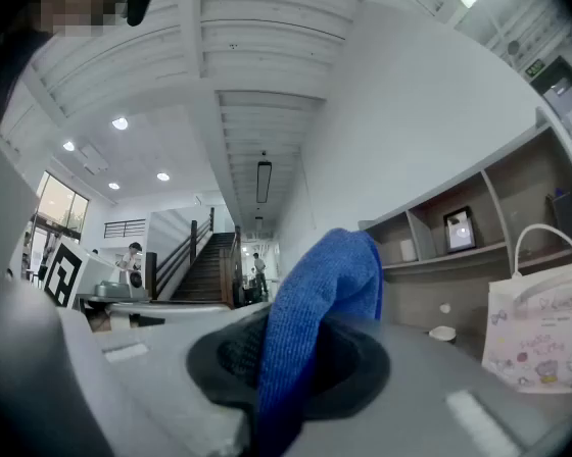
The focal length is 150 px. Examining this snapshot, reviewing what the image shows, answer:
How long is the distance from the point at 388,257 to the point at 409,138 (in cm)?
64.7

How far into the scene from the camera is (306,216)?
2.17 meters

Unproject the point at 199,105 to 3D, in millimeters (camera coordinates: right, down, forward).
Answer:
(-898, -1258, 1221)

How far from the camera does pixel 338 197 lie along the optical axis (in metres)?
1.31

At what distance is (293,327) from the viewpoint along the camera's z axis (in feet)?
0.23

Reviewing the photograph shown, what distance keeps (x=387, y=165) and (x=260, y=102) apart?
1571 mm

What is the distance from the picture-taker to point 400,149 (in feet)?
2.09

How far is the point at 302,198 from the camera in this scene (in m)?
2.30

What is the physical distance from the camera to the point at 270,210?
13.821ft

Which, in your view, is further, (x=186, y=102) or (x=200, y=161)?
(x=200, y=161)

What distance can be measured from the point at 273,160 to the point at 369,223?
209.1 centimetres

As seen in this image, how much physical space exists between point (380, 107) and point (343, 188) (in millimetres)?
665

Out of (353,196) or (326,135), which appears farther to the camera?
(326,135)

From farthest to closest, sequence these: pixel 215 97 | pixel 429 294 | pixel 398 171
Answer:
pixel 215 97, pixel 398 171, pixel 429 294

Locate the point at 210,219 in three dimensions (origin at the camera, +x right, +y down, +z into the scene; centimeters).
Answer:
(-288.7, -33.3, 561.5)

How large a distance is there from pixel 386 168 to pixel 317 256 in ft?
3.10

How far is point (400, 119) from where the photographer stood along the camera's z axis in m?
0.59

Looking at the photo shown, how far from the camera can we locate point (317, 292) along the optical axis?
0.254ft

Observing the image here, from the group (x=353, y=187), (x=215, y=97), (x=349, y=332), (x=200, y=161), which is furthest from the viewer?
(x=200, y=161)

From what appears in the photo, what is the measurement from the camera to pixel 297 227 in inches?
103.51

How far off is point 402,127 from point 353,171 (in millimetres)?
493

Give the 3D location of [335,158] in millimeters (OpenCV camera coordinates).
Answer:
(451, -645, 1299)

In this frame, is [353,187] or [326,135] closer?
[353,187]
